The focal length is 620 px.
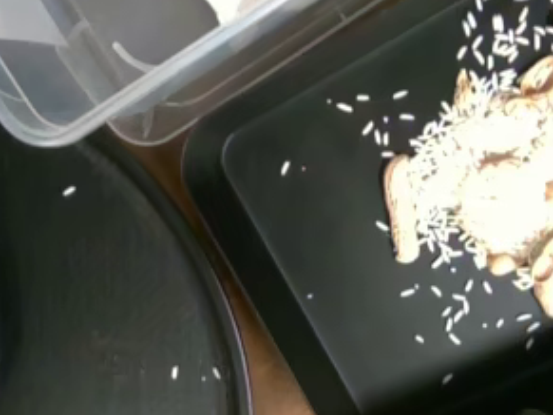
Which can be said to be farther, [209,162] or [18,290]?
[18,290]

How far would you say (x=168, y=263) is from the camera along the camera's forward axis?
305 millimetres

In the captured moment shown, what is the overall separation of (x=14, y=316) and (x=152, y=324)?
78 millimetres

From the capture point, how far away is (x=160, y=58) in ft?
0.945

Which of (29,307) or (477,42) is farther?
(29,307)

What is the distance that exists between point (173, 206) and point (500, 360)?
0.172 meters

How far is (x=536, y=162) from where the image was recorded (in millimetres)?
277

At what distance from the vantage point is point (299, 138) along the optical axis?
0.956 feet

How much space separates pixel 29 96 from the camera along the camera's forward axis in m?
0.206

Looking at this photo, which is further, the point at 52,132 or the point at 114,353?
the point at 114,353

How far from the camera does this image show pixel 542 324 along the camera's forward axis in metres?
0.291

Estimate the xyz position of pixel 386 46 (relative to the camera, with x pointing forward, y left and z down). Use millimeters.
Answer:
(281, -49, -72)

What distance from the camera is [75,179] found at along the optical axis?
305mm

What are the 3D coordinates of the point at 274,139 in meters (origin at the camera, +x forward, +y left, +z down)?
(0.293, 0.001, -0.032)

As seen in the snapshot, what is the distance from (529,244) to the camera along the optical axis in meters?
0.282

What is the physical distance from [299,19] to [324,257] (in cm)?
11.1

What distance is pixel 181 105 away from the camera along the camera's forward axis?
0.964 ft

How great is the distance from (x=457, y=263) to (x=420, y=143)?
0.058 m

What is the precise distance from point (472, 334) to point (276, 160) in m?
0.123

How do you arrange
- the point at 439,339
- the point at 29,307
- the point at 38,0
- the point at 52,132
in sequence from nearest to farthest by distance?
the point at 52,132 < the point at 38,0 < the point at 439,339 < the point at 29,307

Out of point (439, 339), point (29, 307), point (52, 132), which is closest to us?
point (52, 132)

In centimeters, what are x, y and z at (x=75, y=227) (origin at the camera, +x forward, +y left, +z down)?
(30.9, 10.3, 1.0)

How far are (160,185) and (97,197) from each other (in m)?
0.033
